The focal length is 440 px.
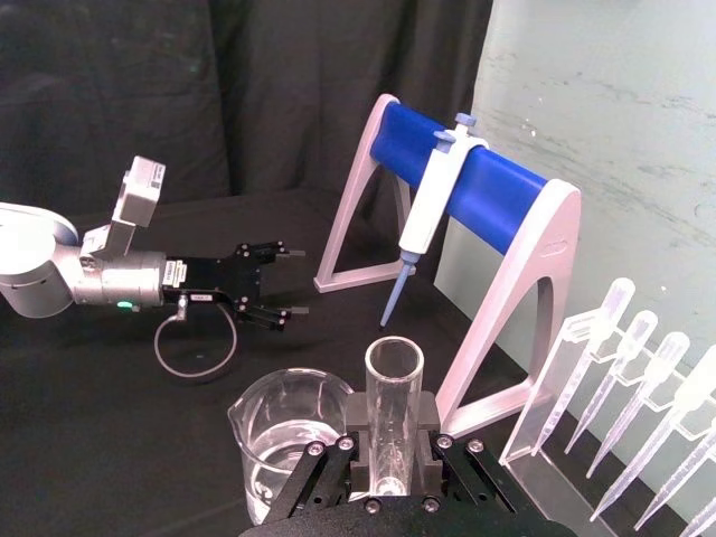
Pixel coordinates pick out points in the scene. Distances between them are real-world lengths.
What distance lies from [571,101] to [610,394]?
504 millimetres

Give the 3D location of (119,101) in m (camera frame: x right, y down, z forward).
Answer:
(-0.384, -0.272, 0.705)

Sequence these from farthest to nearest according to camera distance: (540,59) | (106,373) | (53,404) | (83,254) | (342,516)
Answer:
(540,59), (106,373), (53,404), (83,254), (342,516)

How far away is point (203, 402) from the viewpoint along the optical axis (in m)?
0.47

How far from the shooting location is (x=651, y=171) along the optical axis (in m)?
0.64

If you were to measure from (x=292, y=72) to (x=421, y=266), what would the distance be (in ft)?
1.79

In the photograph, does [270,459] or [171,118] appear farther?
[171,118]

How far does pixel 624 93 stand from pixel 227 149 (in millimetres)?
675

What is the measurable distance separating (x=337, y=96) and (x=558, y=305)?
24.16 inches

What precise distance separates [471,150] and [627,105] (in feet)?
1.34

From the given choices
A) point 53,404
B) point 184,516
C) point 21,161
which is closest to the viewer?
point 184,516

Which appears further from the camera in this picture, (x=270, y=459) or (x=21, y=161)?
(x=21, y=161)

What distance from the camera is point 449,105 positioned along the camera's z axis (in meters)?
0.88

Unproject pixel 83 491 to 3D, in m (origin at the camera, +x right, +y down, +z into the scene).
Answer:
(-0.238, 0.193, 0.379)

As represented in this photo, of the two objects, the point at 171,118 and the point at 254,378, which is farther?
the point at 171,118

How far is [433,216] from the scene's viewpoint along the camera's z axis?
1.402ft

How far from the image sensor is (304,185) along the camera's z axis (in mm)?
949

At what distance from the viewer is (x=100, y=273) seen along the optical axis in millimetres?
418

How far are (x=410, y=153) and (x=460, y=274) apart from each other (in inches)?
25.45

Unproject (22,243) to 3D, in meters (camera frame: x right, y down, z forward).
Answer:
(-0.303, -0.024, 0.395)

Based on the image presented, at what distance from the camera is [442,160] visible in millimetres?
403

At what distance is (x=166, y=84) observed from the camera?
0.72 m

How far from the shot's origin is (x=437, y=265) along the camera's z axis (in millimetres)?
1157
